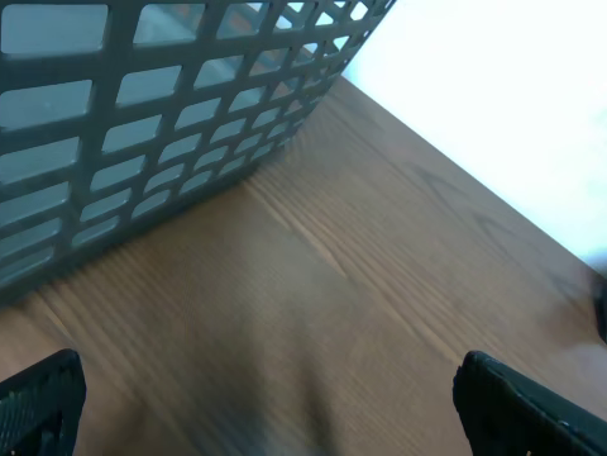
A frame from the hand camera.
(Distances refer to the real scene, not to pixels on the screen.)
* **line length the spot at pixel (186, 151) to the spot at pixel (376, 167):** 31.6 centimetres
* **the spot at pixel (468, 373) depth:** 9.4 centimetres
* **sensor-to-spot at pixel (22, 23) distance:** 29.6 centimetres
* **the spot at pixel (182, 207) z-depth:** 28.8 centimetres
* **the spot at pixel (10, 89) range from camera:** 9.4 centimetres
* **distance from camera to the spot at pixel (14, 314):** 19.9 centimetres
* **estimated depth of the spot at pixel (186, 151):** 20.1 centimetres
